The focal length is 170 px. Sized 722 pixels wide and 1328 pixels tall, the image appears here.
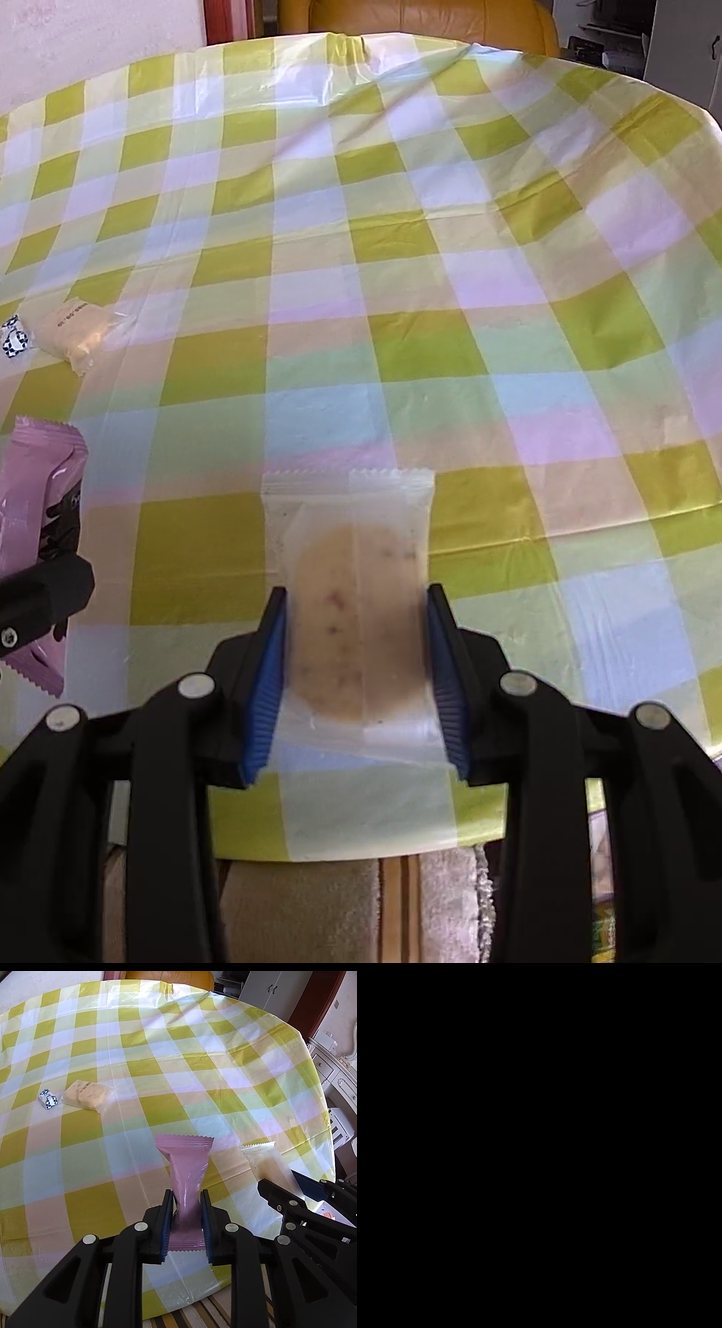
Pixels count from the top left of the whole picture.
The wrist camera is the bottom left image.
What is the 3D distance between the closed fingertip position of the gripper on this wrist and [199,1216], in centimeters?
3.3

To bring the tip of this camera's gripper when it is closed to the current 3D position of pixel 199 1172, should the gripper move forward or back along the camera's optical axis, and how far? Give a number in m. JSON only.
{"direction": "back", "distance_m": 0.027}

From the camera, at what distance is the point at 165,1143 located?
0.353ft

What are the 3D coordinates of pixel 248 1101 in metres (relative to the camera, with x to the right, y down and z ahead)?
(0.126, -0.086, 0.277)

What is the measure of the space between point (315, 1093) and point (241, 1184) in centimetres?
25.8

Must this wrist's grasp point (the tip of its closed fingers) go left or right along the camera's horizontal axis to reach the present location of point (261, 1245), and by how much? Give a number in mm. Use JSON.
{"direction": "right", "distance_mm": 33}

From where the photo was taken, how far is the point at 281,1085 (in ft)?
0.93

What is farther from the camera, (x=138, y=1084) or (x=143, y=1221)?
(x=138, y=1084)

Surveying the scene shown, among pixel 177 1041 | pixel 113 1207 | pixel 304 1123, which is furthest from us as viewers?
pixel 177 1041

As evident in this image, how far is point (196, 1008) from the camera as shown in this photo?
340 mm

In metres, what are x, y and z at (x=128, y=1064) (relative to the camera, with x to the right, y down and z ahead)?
(-0.091, -0.153, 0.270)

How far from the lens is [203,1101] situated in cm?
25.1

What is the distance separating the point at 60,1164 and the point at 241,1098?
0.29 metres

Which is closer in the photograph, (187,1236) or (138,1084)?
(187,1236)

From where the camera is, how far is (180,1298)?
0.11 metres

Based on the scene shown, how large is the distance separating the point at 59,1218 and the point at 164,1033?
15.85 inches

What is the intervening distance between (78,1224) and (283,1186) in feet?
0.66

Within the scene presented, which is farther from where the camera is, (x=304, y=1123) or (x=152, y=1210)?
(x=304, y=1123)

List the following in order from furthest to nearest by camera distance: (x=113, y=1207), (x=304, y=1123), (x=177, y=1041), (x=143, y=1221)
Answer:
(x=177, y=1041) > (x=304, y=1123) > (x=113, y=1207) > (x=143, y=1221)

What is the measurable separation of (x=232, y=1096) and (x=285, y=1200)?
0.21 metres

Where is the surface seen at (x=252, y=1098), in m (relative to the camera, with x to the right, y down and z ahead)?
(0.136, -0.097, 0.284)

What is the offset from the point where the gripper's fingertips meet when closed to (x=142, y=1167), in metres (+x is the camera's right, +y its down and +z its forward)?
(-0.044, -0.019, 0.044)

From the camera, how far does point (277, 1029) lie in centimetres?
26.1

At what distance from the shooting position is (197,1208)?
0.10 metres

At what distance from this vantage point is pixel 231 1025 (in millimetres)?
333

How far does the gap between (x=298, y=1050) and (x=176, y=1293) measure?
1.458ft

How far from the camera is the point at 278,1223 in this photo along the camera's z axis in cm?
16.6
